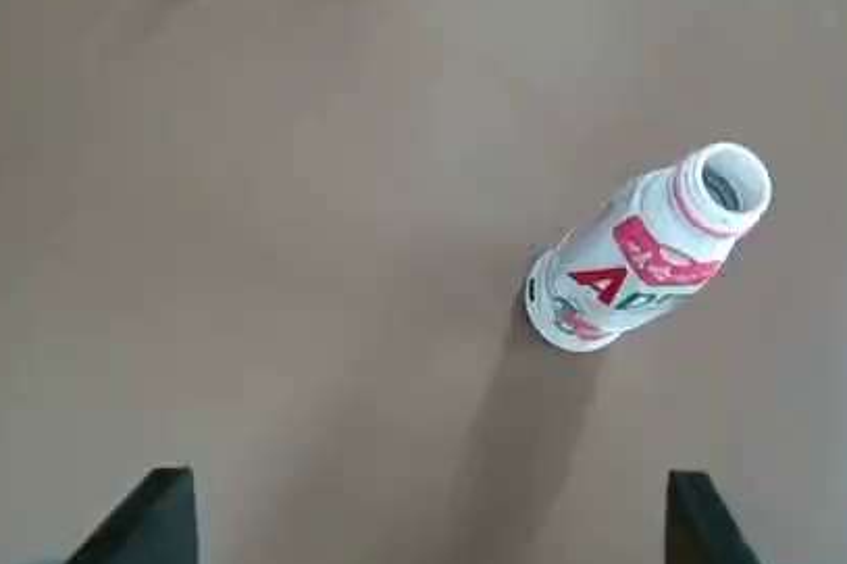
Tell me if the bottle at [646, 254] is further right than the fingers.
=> yes
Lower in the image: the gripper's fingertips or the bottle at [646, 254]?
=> the gripper's fingertips
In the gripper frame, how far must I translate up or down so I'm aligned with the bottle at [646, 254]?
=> up 8 mm
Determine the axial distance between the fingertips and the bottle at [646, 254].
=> 220 mm
